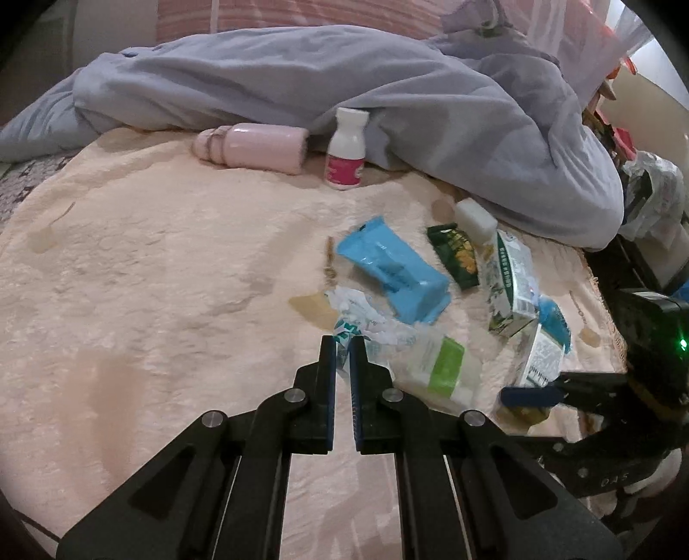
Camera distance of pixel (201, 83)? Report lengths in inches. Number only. 10.7
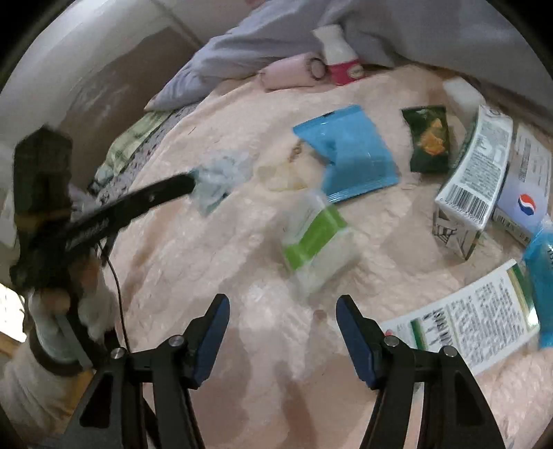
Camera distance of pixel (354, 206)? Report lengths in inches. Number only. 6.6
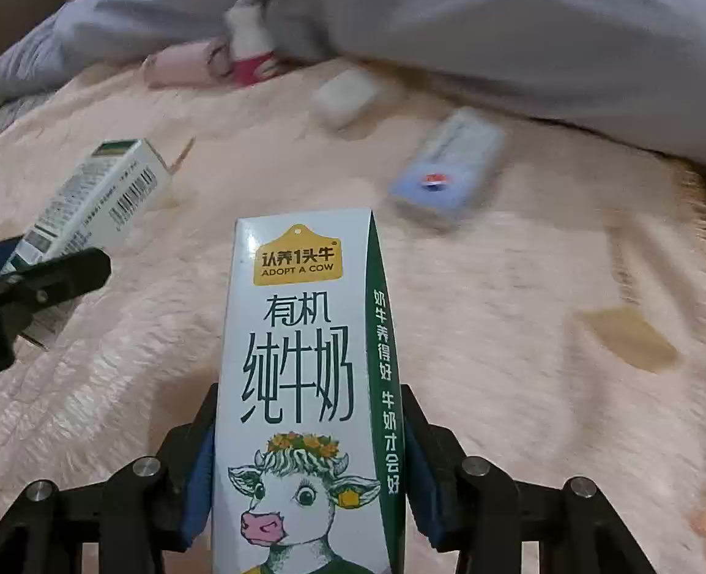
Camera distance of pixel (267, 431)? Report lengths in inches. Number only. 3.4
